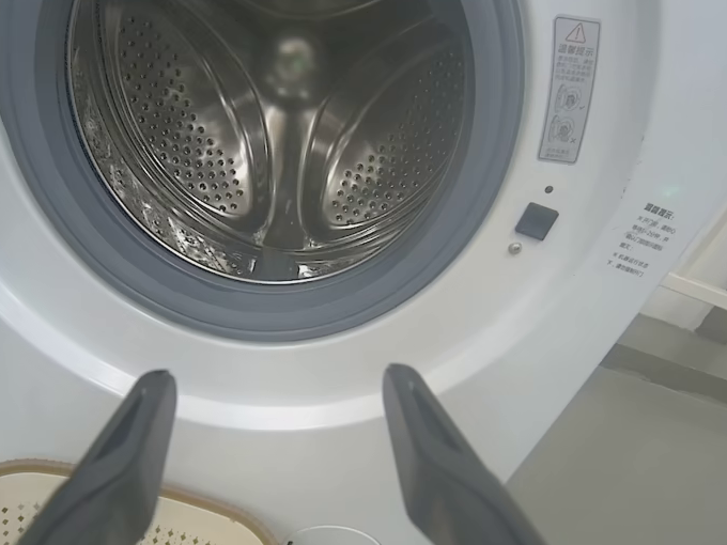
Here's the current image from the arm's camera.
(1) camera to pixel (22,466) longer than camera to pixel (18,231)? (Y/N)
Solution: Y
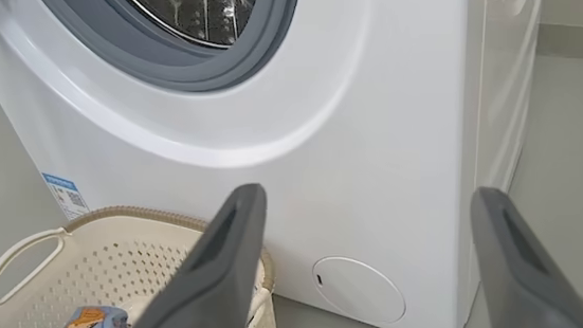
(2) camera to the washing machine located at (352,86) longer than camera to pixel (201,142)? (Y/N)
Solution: N
